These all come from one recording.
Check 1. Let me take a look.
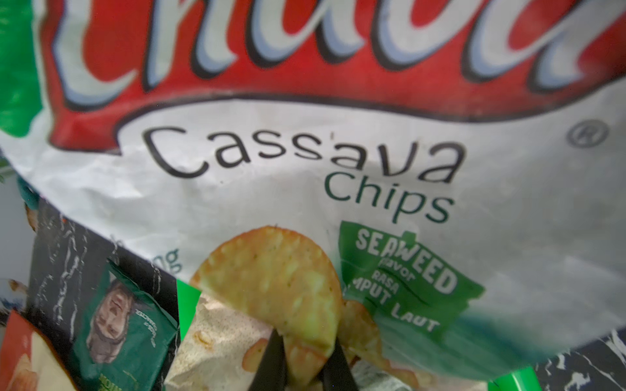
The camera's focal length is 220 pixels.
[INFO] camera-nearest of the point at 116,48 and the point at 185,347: The point at 116,48
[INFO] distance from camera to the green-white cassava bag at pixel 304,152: 65 mm
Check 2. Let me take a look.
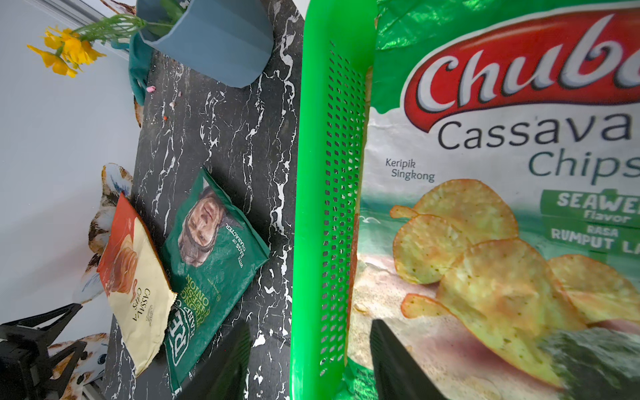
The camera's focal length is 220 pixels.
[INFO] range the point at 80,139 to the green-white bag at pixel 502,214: 702 mm
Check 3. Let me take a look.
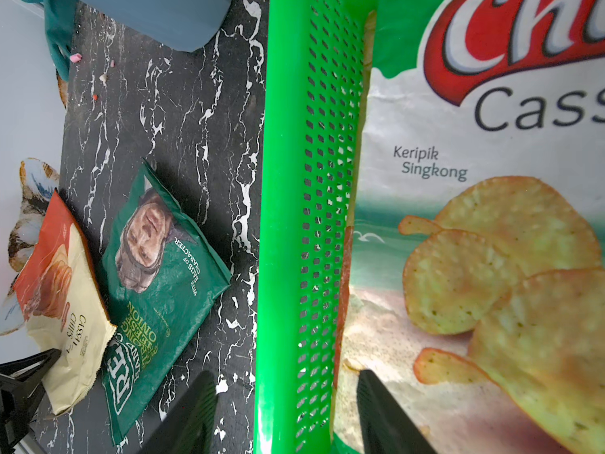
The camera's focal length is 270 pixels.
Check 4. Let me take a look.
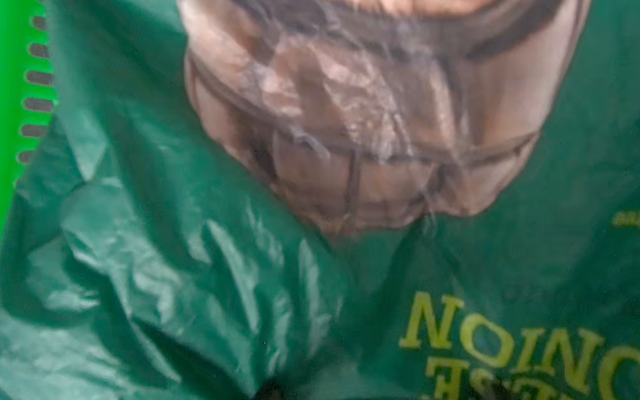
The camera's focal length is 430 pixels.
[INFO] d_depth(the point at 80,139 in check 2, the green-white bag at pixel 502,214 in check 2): 348 mm
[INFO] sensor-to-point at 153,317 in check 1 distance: 324 mm
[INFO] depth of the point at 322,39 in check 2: 186 mm
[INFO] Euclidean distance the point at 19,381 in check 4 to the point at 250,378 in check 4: 49 mm
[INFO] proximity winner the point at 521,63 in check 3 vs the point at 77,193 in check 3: The point at 521,63 in check 3
